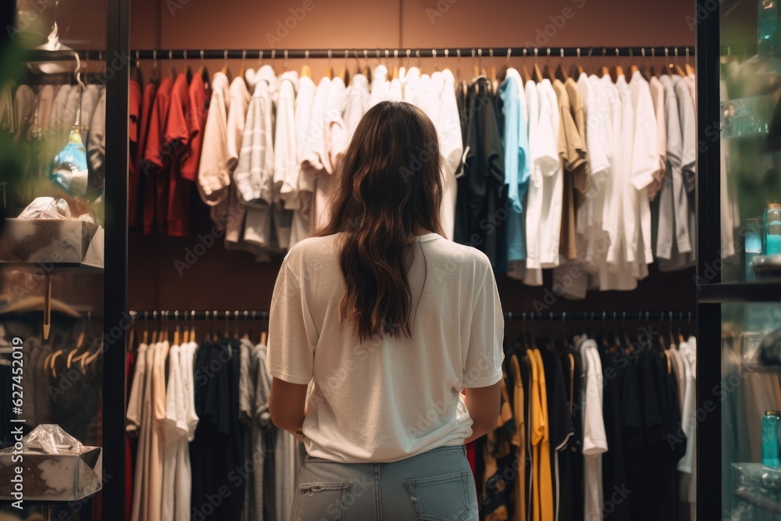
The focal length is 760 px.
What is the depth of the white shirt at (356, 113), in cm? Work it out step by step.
Opposite edges: (360, 73), (349, 143)
Real span ≈ 31.8 cm
Span in the image = √((360 - 349)² + (143 - 73)²) = 71 px
Depth = focal length × real span / span in the image = 760 × 31.8 / 71 = 340.4 cm
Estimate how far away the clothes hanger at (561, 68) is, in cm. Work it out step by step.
Opposite edges: (559, 49), (564, 82)
Real span ≈ 16.3 cm
Span in the image = √((564 - 559)² + (82 - 49)²) = 33 px
Depth = focal length × real span / span in the image = 760 × 16.3 / 33 = 375.4 cm
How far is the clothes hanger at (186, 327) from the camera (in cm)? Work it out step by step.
Opposite edges: (187, 310), (186, 343)
Real span ≈ 14.7 cm
Span in the image = √((187 - 186)² + (343 - 310)²) = 33 px
Depth = focal length × real span / span in the image = 760 × 14.7 / 33 = 338.5 cm
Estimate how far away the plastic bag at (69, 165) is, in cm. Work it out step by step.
Opposite edges: (74, 126), (74, 196)
Real span ≈ 14.1 cm
Span in the image = 196 - 126 = 70 px
Depth = focal length × real span / span in the image = 760 × 14.1 / 70 = 153.1 cm
